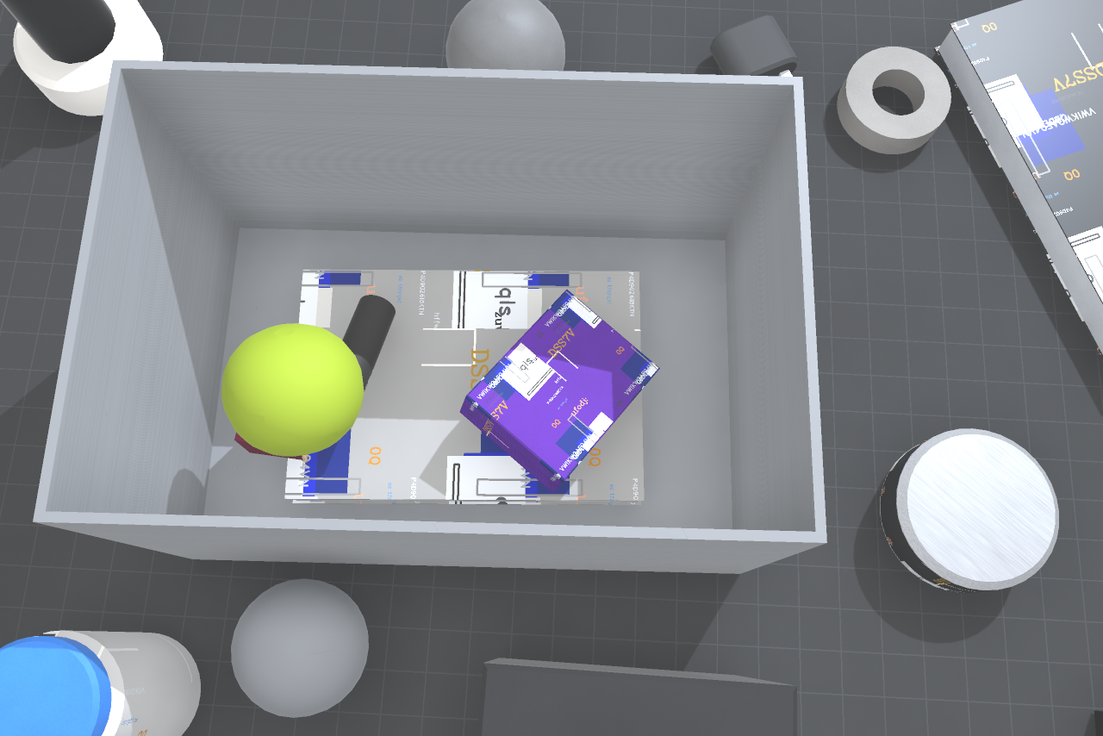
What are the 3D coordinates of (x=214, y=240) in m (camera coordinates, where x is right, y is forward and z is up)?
(-0.188, 0.536, 0.071)

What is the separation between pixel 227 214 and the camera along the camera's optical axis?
0.555m

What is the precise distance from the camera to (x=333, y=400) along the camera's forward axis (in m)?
0.433

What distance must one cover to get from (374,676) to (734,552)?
0.217 m

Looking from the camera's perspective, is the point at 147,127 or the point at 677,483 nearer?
the point at 147,127

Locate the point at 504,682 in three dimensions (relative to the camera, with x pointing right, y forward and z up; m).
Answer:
(-0.019, 0.379, -0.124)

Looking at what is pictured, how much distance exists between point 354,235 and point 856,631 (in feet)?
1.192

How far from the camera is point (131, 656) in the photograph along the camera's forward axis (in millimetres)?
435

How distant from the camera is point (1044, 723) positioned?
1.656 feet

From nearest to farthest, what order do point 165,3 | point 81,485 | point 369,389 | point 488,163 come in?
point 81,485 < point 488,163 < point 369,389 < point 165,3

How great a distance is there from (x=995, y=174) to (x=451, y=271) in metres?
0.340

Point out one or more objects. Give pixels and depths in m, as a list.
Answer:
- can (969,512): 0.500 m

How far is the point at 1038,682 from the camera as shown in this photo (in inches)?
20.09

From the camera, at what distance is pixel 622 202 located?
20.91 inches

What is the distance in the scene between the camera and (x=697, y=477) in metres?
0.537

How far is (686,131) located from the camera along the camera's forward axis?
45.5cm

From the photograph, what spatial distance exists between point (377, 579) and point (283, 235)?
0.696 feet

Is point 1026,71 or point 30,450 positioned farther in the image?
point 1026,71
